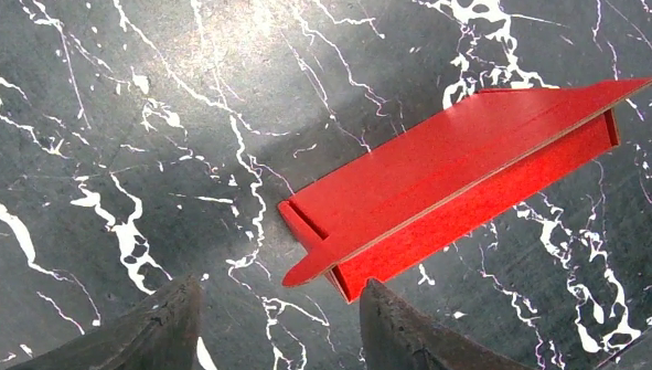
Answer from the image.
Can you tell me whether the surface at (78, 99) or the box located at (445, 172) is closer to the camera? The box located at (445, 172)
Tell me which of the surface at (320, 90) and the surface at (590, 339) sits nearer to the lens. The surface at (320, 90)
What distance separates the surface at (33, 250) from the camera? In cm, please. About 22.0 centimetres
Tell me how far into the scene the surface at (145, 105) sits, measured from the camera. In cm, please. About 22.5 centimetres
